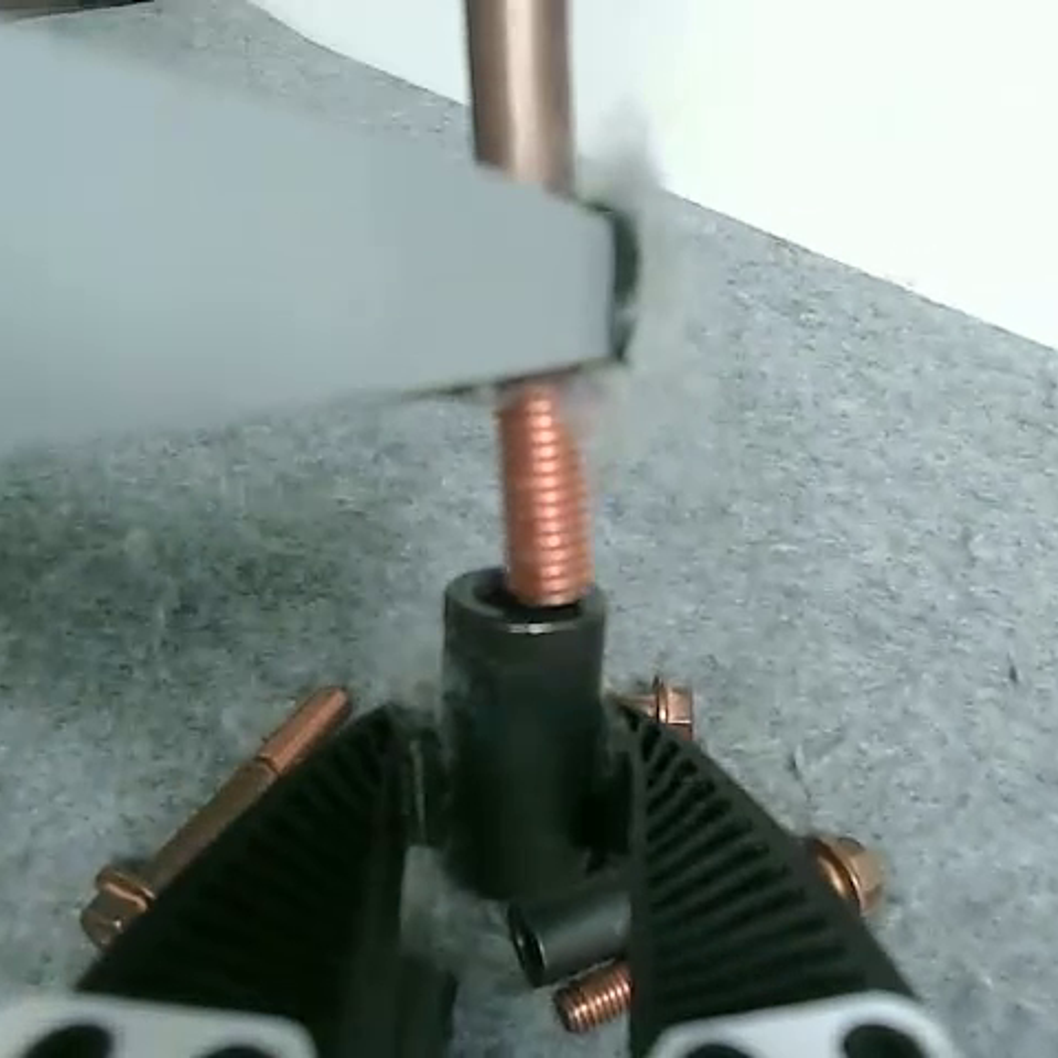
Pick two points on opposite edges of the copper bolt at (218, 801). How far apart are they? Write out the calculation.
Physical size ~ 7.2 cm
Edge pixels: (84, 926), (341, 688)
Size in pixels = sqrt((341 - 84)**2 + (926 - 688)**2) = 350 px
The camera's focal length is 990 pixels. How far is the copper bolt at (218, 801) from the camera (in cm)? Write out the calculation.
Depth = focal length * physical size / size in pixels = 990 * 7.2 / 350 = 20.4 cm
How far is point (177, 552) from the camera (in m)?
0.274
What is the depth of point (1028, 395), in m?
0.397
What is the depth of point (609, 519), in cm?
30.8
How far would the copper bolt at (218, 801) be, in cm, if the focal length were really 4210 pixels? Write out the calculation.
Depth = focal length * physical size / size in pixels = 4210 * 7.2 / 350 = 86.6 cm
